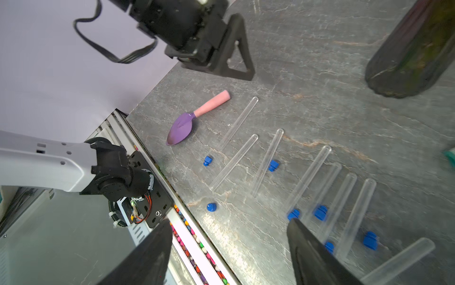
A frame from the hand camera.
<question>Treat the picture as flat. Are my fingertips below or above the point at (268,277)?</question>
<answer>above</answer>
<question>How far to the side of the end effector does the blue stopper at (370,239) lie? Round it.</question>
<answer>0.21 metres to the right</answer>
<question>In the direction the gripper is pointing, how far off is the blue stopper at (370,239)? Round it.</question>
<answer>0.09 metres</answer>
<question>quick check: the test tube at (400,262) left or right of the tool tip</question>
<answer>right</answer>
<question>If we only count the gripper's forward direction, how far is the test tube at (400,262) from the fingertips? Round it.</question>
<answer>0.07 metres</answer>
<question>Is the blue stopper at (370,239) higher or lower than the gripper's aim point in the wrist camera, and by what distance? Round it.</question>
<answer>0.14 metres down</answer>
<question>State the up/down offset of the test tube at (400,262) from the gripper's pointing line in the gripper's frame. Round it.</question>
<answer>0.16 metres down</answer>
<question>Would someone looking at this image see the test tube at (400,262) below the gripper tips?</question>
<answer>yes</answer>
